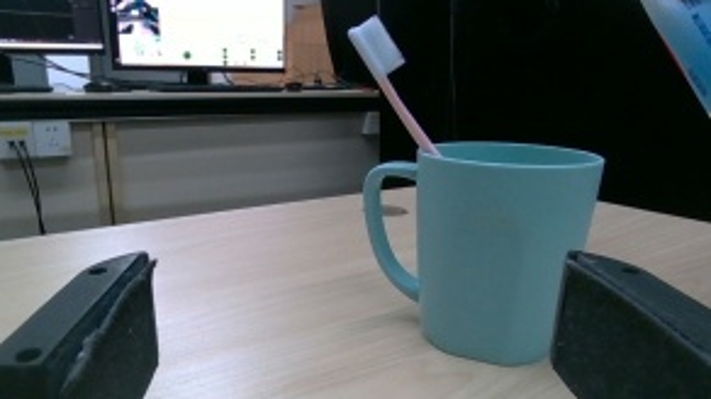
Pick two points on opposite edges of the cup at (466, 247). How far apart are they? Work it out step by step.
Real size ≈ 12.4 cm
Opposite edges: (443, 352), (491, 141)
Size in the image = sqrt((491 - 443)^2 + (352 - 141)^2) = 216 px
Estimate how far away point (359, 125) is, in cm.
185.9
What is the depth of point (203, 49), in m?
1.75
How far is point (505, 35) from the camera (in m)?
1.30
